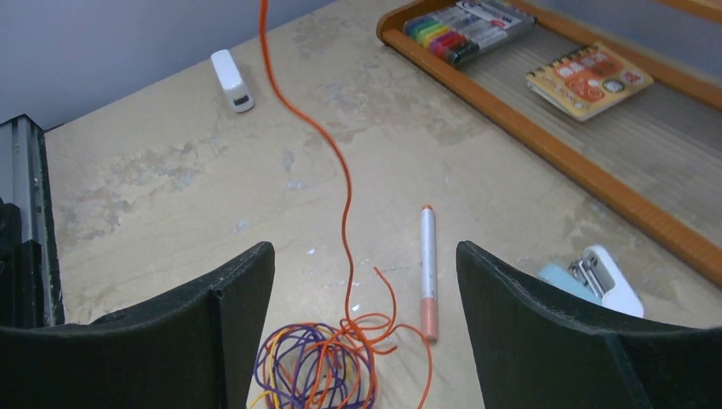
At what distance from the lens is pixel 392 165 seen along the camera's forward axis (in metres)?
0.395

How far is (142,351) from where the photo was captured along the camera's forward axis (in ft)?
0.206

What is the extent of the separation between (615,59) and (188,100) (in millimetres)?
538

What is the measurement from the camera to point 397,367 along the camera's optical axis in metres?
0.279

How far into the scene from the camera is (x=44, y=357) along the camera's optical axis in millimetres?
47

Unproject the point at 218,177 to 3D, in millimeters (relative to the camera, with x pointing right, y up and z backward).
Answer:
(-171, 38, -421)

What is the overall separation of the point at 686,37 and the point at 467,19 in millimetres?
246

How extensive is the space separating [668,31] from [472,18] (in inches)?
8.78

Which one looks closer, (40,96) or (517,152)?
(517,152)

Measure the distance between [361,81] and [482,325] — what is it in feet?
1.403

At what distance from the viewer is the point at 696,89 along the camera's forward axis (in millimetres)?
378

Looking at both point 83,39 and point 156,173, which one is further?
point 83,39

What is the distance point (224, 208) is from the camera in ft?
1.292

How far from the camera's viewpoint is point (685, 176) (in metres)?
0.337

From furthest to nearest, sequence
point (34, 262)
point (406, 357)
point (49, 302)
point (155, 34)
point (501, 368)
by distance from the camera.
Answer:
1. point (155, 34)
2. point (34, 262)
3. point (49, 302)
4. point (406, 357)
5. point (501, 368)

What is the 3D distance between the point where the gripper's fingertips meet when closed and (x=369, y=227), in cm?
20.5

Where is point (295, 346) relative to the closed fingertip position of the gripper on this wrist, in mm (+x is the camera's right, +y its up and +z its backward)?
(-53, -88, -130)

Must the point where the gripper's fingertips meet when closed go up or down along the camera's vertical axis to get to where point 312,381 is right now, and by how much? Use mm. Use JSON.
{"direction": "down", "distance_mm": 112}

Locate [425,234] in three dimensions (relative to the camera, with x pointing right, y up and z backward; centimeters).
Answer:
(5.1, -2.2, -33.1)

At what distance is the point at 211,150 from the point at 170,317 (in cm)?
41.7

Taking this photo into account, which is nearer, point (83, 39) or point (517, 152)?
point (517, 152)

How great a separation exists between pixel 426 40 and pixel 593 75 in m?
0.197

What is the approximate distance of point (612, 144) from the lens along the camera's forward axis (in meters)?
0.369

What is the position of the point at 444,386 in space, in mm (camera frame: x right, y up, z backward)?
(56, -127, -267)

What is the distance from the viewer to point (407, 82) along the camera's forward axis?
1.551 feet

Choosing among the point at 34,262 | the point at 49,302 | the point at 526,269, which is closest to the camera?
the point at 526,269

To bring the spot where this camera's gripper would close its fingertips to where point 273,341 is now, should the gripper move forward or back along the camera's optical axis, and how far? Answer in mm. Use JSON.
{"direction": "forward", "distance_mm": 122}
